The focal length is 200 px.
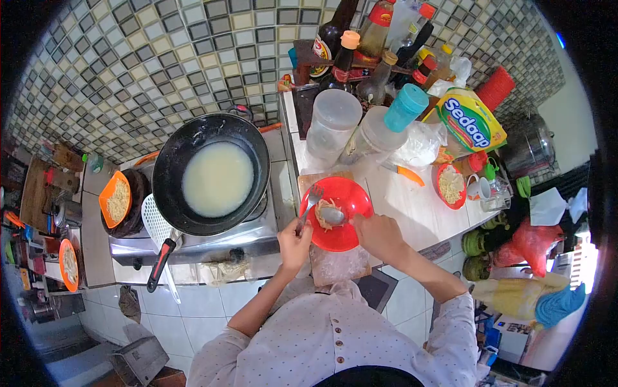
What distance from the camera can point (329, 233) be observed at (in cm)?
40.1

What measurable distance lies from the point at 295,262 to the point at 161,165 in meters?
0.45

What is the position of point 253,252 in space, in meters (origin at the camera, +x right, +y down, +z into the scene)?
(-0.151, 0.170, 0.604)

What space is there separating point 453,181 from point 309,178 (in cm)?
48.7

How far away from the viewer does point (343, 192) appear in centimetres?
42.7

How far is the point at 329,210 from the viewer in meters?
0.40

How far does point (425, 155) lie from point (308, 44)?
1.363ft

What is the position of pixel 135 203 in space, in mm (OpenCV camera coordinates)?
(-558, 12, 494)

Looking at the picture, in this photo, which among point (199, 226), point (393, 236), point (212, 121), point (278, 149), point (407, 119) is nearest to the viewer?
point (407, 119)

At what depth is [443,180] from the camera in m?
0.50

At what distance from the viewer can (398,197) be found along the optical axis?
1.697ft

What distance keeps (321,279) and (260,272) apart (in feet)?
0.90

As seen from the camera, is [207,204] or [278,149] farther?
[278,149]

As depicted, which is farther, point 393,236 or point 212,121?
point 212,121

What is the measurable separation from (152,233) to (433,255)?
188.1 cm

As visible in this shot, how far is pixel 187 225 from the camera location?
1.472ft

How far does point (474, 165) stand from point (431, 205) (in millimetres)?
211

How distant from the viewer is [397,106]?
0.27 meters

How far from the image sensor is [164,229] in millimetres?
497

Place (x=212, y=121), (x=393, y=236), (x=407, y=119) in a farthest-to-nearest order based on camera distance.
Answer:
(x=212, y=121) → (x=393, y=236) → (x=407, y=119)

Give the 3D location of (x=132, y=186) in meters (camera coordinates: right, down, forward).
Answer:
(-0.592, -0.044, 0.506)

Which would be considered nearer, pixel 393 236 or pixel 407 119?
pixel 407 119

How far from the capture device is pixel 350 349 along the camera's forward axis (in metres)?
0.20
